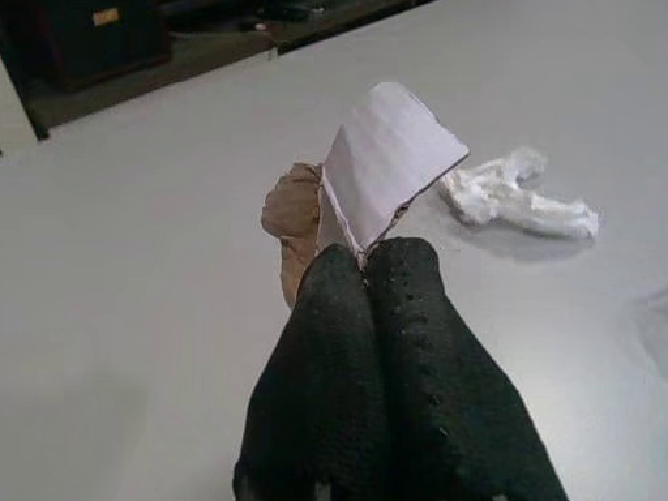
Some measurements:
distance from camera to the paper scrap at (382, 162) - 11 cm
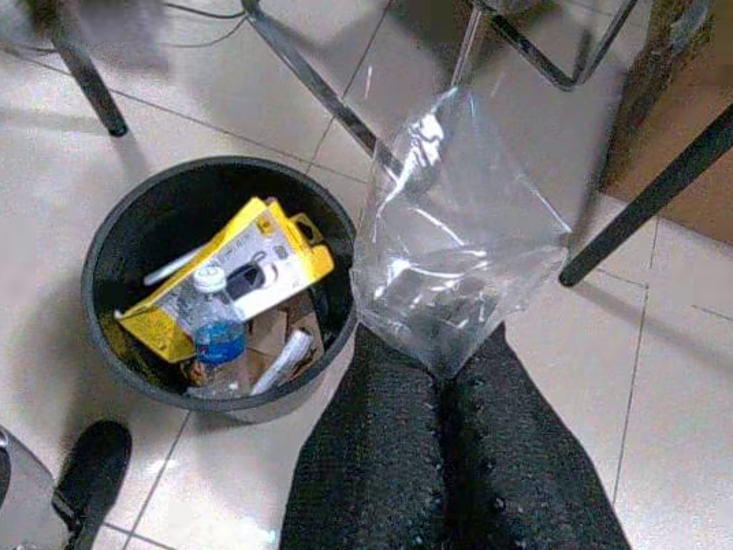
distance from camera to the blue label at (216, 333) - 55 cm
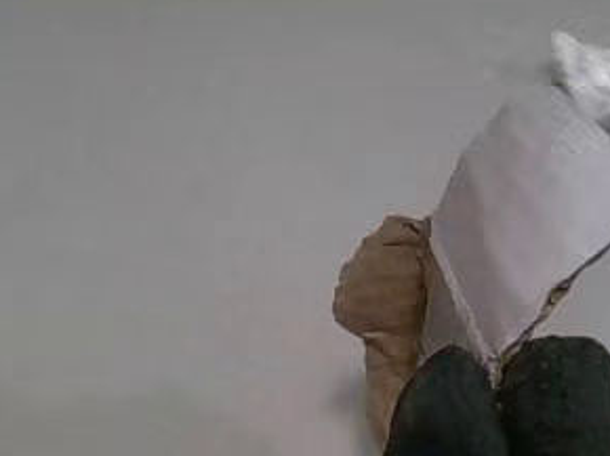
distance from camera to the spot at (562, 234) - 10 cm
